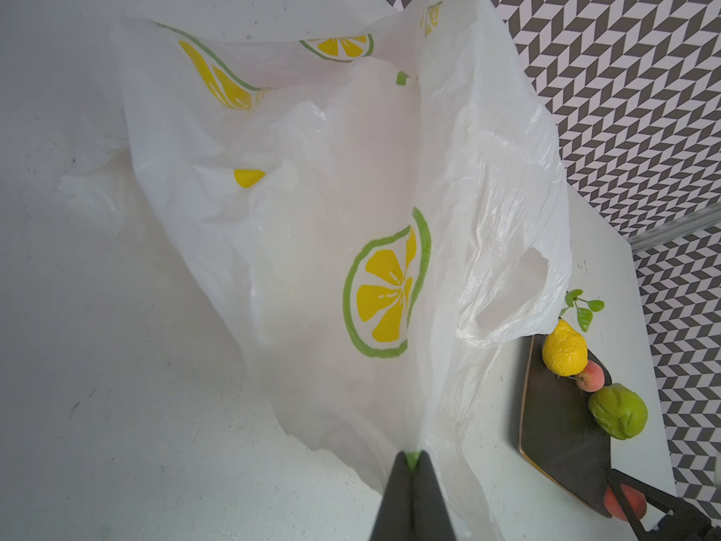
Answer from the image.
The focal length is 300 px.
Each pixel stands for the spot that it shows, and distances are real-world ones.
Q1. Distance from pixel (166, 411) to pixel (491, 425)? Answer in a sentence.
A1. I'd say 296 millimeters.

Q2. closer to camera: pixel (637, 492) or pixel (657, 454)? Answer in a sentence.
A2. The nearer one is pixel (637, 492).

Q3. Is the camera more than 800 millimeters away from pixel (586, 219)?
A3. no

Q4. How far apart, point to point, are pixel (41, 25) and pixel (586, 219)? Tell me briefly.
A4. Approximately 784 millimeters.

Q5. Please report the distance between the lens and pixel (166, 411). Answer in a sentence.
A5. The depth is 197 millimeters.

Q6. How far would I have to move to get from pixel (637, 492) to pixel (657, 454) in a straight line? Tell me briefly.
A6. About 303 millimeters.

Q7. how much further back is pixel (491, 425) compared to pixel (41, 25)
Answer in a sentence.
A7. It's 71 millimeters deeper.

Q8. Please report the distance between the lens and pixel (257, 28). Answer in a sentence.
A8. I'd estimate 329 millimeters.

